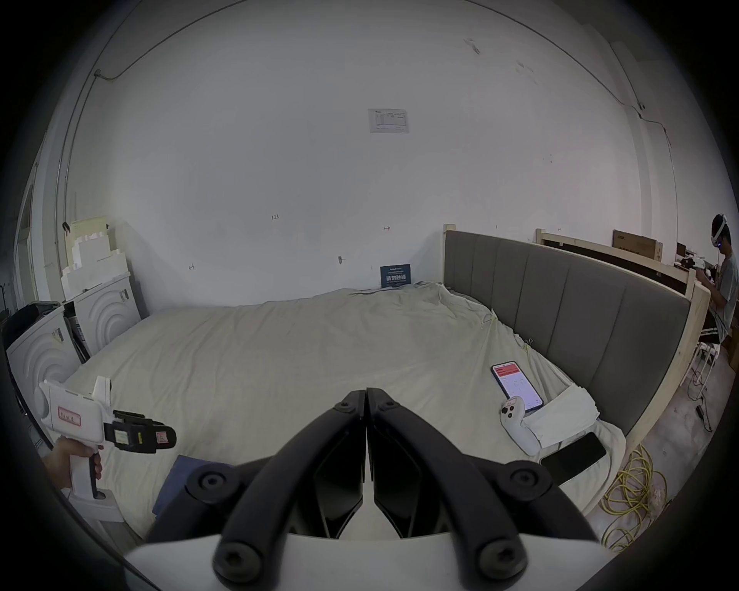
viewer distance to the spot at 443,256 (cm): 117.7
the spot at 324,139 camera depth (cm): 96.3
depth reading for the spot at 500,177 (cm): 111.5
